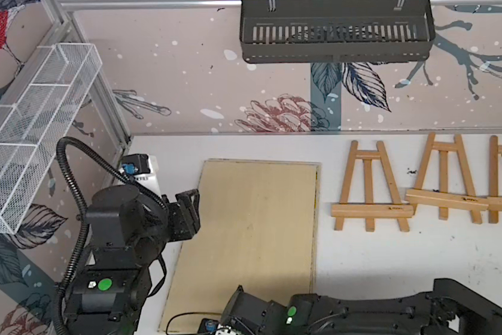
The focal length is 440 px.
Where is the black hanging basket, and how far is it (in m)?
(270, 34), 0.953 m
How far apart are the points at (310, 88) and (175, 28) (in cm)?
36.7
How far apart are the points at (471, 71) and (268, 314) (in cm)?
82.5
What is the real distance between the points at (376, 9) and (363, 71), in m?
0.214
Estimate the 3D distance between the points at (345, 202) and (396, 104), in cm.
33.1
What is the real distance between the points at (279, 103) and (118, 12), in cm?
44.9
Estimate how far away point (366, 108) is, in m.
1.224
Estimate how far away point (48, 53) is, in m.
0.891
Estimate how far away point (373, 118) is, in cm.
123.9
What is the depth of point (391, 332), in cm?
52.7
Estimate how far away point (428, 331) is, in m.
0.496
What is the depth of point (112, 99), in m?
1.180
